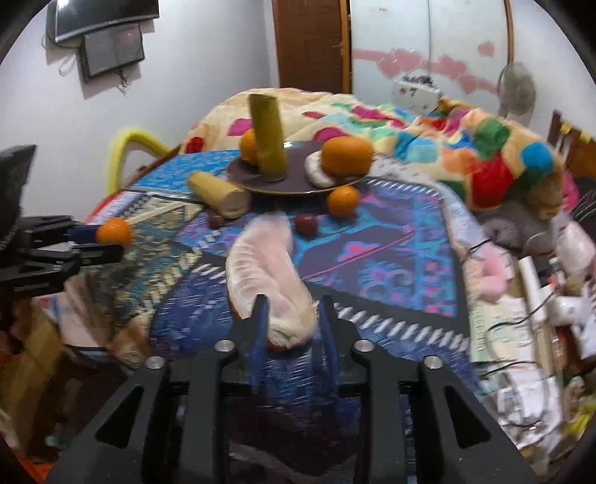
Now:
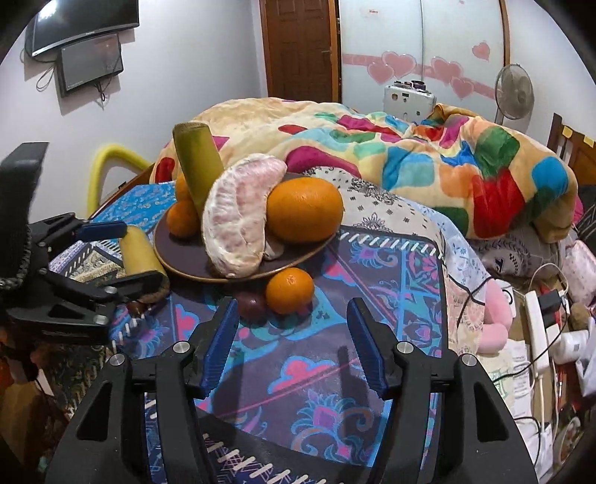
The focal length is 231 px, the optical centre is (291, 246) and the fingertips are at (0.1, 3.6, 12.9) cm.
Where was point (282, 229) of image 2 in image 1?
[335, 165]
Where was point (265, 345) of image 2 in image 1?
[330, 235]
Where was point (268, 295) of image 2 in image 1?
[330, 202]
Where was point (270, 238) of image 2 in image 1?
[324, 173]
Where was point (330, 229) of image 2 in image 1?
[366, 168]
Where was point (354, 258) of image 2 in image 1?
[380, 193]
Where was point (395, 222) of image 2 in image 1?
[408, 175]
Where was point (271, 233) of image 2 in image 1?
[325, 170]
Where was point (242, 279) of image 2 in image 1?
[311, 192]
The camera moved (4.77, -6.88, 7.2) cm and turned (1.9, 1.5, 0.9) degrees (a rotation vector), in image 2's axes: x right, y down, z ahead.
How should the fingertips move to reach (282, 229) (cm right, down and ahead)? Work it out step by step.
Same point in image 1: (335, 165)
Lens distortion: too large to triangulate
Depth by eye ≈ 17.1 cm
Right of the camera = (x − centre x) × depth ÷ focal length = (282 − 291) × 17.1 ÷ 231 = -0.7 cm
Down from the camera = (y − centre y) × depth ÷ focal length = (229 − 246) × 17.1 ÷ 231 = -1.3 cm
From the fingertips = (right, down, depth) − fingertips = (-0.7, -1.3, 17.1) − (0.1, 3.6, 12.9) = (-0.8, -4.9, 4.2) cm
Would the fingertips close on that exact spot? no
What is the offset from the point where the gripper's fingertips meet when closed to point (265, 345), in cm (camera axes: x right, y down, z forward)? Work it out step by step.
Same point in image 1: (330, 235)
Lens distortion: small
With the camera's turn undone = (330, 235) rotated by (-1.9, -1.5, -0.9) degrees = (324, 242)
Parallax in y = 242 − 345 = -103 px
Pixels from centre = 242 − 246 = -4 px
Depth = (focal length × move down − pixels from centre × move ahead) ÷ parallax = (231 × (-6.88) − (-4) × 7.2) ÷ (-103) = (-1589.28 − (-28.8)) ÷ (-103) = -1560.48 ÷ (-103) = 15.2 cm
Right of the camera ≈ -1.8 cm
Down from the camera ≈ 6.9 cm
From the fingertips = (right, down, depth) − fingertips = (-1.8, 6.9, 15.2) − (0.1, 3.6, 12.9) = (-1.9, 3.3, 2.3) cm
Would the fingertips close on that exact spot? no
